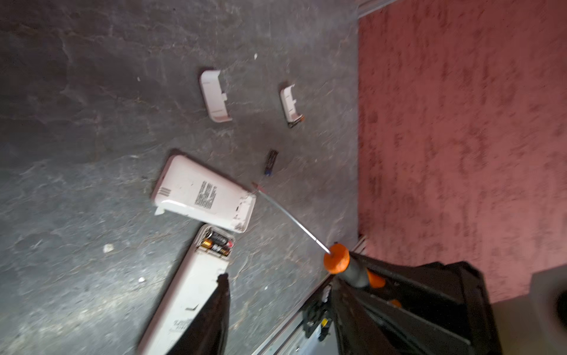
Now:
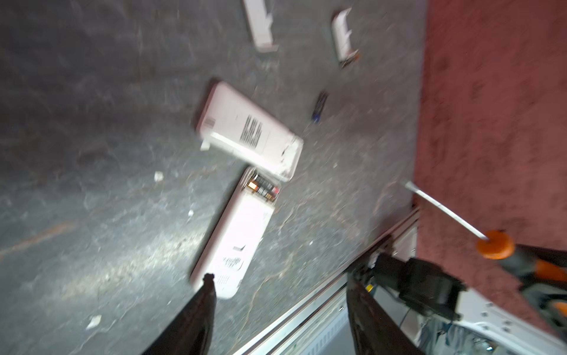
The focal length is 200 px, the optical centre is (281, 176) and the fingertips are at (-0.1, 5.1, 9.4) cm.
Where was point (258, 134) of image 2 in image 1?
[212, 196]
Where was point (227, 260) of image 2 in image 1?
[179, 323]
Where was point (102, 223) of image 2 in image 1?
[38, 307]
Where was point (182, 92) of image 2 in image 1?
[139, 165]
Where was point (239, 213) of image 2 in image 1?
[192, 273]
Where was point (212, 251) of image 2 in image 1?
[162, 317]
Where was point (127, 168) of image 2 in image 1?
[74, 244]
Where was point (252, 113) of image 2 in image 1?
[207, 179]
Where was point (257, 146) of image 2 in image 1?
[211, 207]
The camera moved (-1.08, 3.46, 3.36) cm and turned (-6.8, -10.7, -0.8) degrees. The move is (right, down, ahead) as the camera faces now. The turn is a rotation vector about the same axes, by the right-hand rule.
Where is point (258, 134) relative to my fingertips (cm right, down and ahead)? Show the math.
In image 1: (212, 196)
Lens distortion: small, but non-square pixels can throw off triangulation
Depth by eye ≈ 21.4 cm
Right of the camera ≈ -2.5 cm
Down from the camera ≈ -4.2 cm
Offset = (right, down, depth) − fingertips = (-2.5, -4.2, 21.4) − (-0.1, 5.1, 9.4) = (-2.4, -9.3, 12.0) cm
Between the fingers? no
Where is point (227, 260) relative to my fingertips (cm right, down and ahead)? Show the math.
In image 1: (179, 323)
Lens distortion: small, but non-square pixels can throw off triangulation
Depth by eye ≈ 21.1 cm
Right of the camera ≈ -5.7 cm
Down from the camera ≈ 8.4 cm
Offset = (right, down, depth) − fingertips = (-5.7, 8.4, 21.1) − (-0.1, 5.1, 9.4) = (-5.6, 3.3, 11.7) cm
Between the fingers? no
